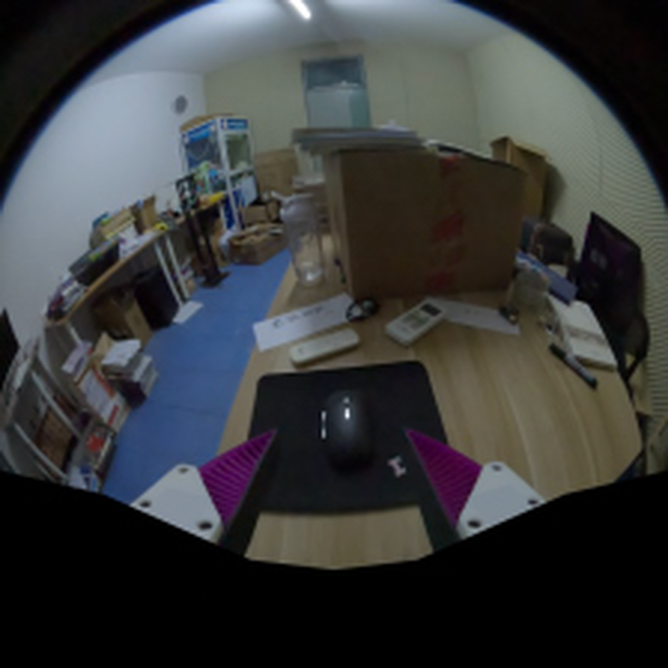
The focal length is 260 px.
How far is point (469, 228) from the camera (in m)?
0.438
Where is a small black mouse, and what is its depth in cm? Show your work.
Location: (347, 421)
Edge pixels: (323, 430), (371, 430)
Size in the image = 371 - 323 = 48 px
True size: about 5.5 cm
Distance = focal length * true size / size in the image = 260 * 5.5 / 48 = 29.8 cm
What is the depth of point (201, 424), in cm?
114.2
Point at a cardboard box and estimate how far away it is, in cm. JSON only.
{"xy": [404, 222], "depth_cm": 43.3}
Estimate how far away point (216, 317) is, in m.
1.892
